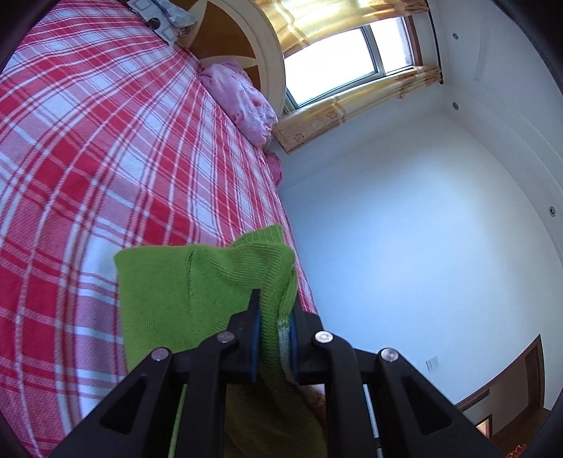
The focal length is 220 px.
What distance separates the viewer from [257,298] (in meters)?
0.11

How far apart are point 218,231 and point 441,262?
1.55 m

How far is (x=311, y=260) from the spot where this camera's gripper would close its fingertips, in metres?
1.67

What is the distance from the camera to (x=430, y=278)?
1218mm

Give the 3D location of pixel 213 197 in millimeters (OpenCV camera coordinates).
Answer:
(-129, -91, 441)

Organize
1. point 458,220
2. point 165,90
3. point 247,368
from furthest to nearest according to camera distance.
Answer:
1. point 458,220
2. point 165,90
3. point 247,368

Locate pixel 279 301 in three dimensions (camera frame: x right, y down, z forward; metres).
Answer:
(0.002, 0.031, 0.107)

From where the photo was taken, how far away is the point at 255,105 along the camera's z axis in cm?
105.8

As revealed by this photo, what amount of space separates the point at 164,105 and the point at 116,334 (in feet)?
1.62

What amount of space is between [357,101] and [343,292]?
1.50 m

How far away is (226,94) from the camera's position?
35.03 inches

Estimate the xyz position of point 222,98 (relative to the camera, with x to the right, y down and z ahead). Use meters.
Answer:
(-0.257, -0.707, 0.886)

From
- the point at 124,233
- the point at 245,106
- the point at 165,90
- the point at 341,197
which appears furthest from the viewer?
the point at 341,197

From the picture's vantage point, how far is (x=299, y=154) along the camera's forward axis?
189.6 centimetres

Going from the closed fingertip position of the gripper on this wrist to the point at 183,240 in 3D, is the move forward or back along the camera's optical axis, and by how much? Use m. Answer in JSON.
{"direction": "forward", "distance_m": 0.154}

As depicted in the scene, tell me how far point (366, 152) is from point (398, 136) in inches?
16.03

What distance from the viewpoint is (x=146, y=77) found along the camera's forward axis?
1.152 ft

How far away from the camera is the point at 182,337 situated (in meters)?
0.11

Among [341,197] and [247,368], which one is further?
[341,197]

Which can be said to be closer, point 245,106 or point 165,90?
point 165,90

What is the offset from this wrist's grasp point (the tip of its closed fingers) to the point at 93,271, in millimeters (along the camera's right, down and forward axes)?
(-163, -7, 13)

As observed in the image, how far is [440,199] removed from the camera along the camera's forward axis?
4.471 feet

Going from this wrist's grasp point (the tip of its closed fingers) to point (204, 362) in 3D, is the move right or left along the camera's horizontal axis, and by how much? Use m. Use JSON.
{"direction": "left", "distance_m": 0.023}

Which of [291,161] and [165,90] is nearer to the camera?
[165,90]

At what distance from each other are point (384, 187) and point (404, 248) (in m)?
0.58

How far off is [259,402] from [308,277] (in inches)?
65.54

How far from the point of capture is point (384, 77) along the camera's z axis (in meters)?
1.27
